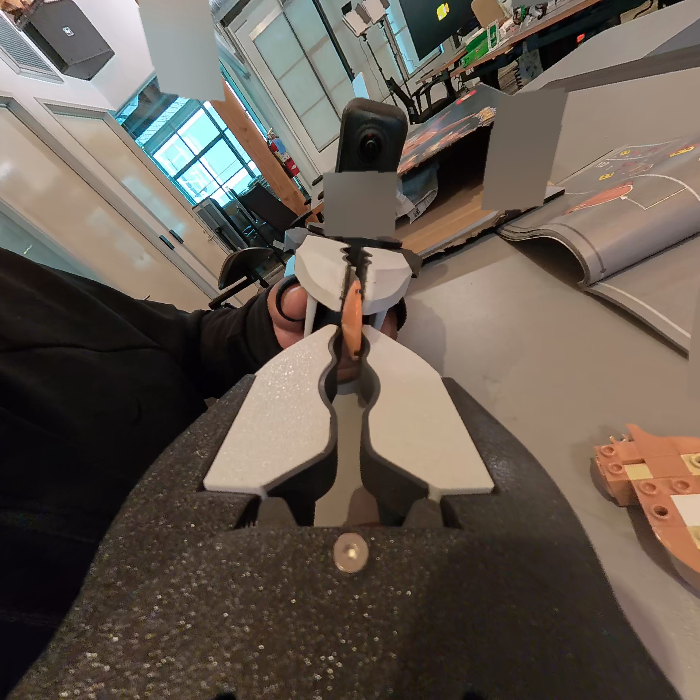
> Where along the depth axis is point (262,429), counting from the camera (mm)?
76
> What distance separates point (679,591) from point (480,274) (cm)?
22.6
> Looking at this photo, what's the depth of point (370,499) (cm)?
17.9
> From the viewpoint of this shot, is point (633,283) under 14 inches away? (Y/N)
Y
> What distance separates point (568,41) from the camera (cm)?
213.1
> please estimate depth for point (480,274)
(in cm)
26.7
